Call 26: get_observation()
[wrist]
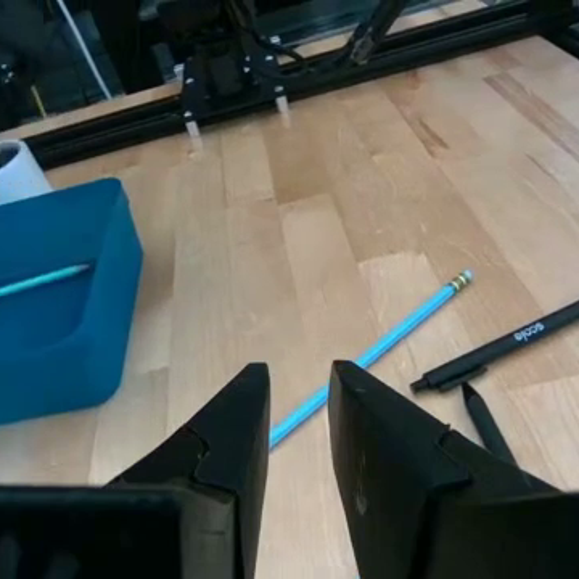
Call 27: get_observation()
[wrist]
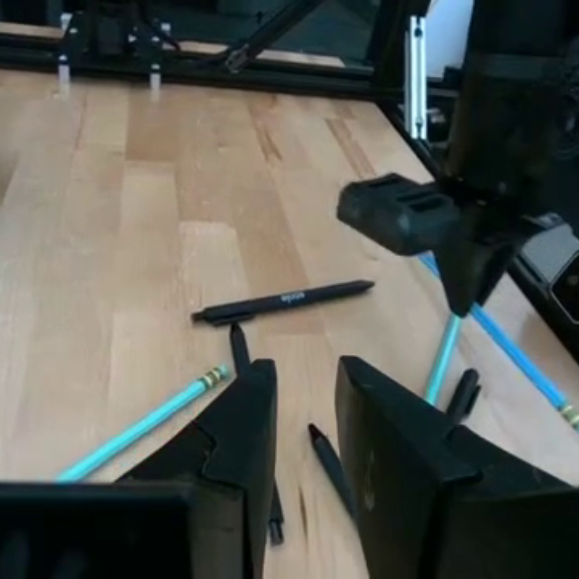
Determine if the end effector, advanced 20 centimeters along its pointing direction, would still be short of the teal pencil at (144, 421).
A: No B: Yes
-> A
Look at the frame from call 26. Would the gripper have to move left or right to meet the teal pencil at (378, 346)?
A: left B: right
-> B
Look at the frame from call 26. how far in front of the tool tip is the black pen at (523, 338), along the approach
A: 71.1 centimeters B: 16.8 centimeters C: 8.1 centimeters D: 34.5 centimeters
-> B
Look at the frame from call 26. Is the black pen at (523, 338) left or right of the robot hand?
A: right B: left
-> A
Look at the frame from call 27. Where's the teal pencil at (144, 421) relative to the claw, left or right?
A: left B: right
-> A
